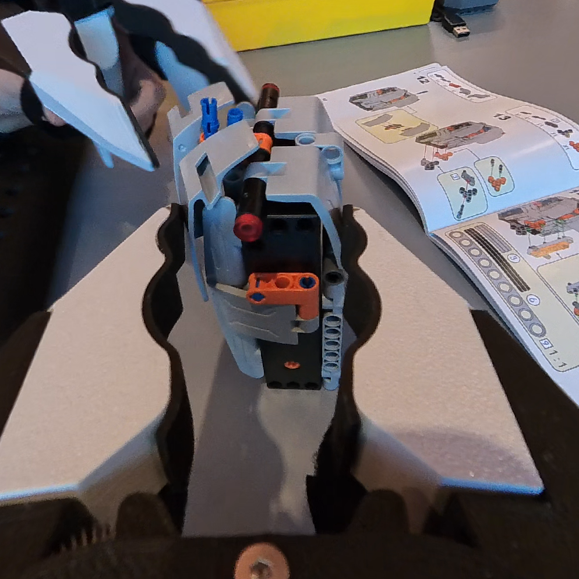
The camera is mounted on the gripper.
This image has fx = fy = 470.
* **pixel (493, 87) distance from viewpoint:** 37.7cm
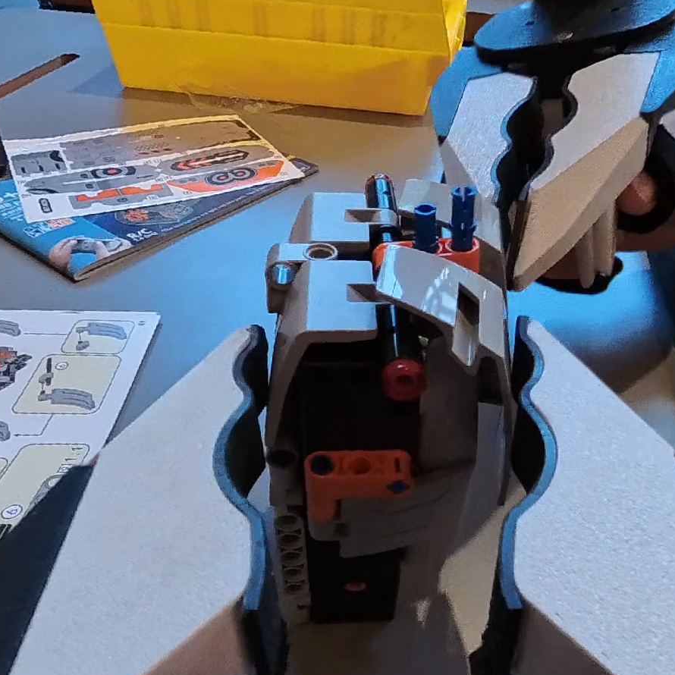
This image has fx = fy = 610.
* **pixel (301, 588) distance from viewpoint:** 16.0cm
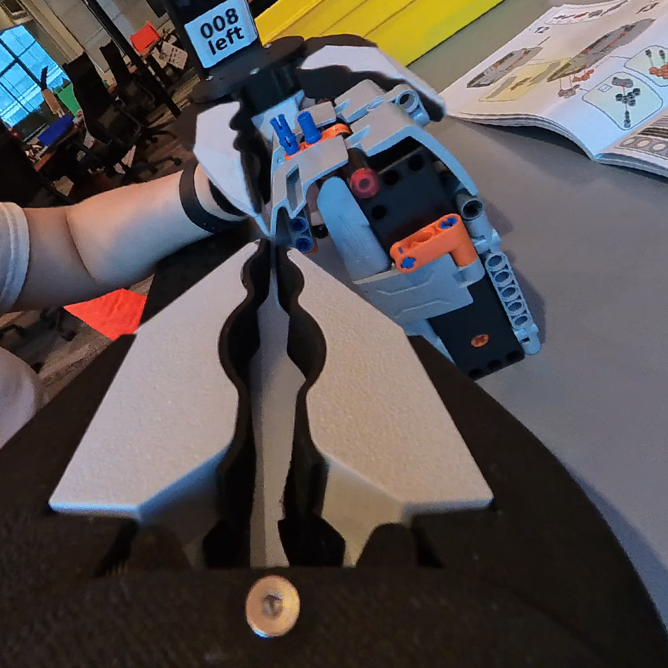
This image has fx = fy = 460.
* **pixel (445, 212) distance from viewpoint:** 14.9cm
